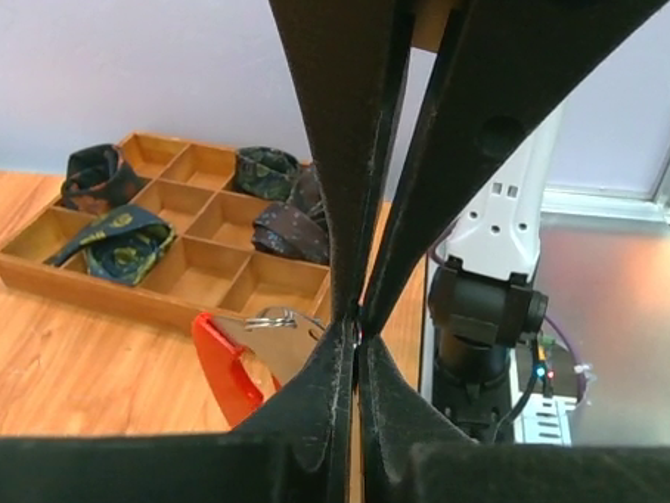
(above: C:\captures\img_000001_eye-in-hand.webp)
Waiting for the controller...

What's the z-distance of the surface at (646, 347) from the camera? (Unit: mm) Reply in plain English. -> 551 mm from the camera.
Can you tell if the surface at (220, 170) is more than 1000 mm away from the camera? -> nope
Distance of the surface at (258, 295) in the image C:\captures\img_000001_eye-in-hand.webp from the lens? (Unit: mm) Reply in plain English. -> That's 603 mm.
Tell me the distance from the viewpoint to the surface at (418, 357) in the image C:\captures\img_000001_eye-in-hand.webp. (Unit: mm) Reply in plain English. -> It's about 549 mm away.
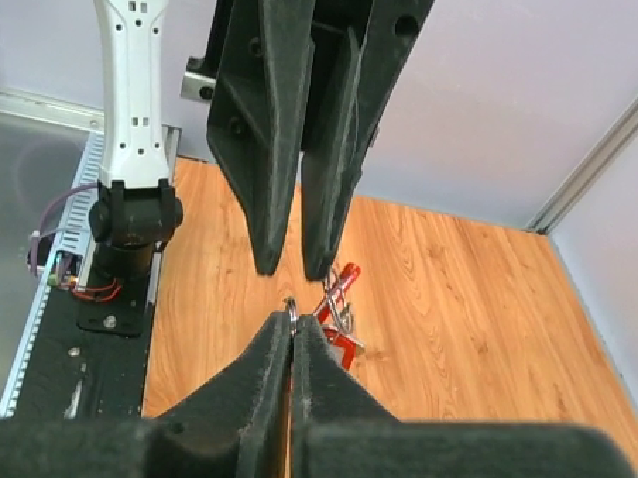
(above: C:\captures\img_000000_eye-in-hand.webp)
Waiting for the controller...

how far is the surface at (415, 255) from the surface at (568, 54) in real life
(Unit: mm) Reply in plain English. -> My estimate is 392 mm.
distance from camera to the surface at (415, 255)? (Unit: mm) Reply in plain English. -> Maybe 884 mm.
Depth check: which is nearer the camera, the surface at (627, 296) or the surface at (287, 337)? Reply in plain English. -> I'd say the surface at (287, 337).
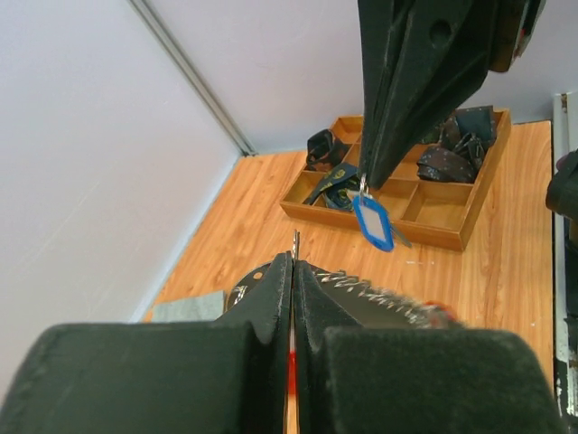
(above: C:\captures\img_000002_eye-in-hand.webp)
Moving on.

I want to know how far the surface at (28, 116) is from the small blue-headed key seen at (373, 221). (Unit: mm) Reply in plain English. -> About 670 mm.
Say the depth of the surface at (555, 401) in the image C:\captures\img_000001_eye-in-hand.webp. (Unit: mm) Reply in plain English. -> It's 507 mm away.
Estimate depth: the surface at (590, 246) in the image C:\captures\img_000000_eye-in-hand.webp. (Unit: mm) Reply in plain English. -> I'd say 991 mm.
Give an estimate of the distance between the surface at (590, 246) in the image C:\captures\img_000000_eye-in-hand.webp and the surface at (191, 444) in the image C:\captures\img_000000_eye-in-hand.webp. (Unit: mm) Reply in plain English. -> 1075 mm
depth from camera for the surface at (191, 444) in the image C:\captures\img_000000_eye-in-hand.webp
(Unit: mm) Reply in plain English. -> Looks like 41 mm.
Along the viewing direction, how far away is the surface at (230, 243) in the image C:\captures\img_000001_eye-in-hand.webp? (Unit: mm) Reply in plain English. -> Estimated at 663 mm.
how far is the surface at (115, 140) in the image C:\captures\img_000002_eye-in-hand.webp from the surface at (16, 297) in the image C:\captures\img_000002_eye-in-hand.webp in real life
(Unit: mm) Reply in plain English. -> roughly 337 mm
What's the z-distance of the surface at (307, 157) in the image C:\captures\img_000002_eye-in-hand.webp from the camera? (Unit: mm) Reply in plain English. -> The surface at (307, 157) in the image C:\captures\img_000002_eye-in-hand.webp sits about 716 mm away.
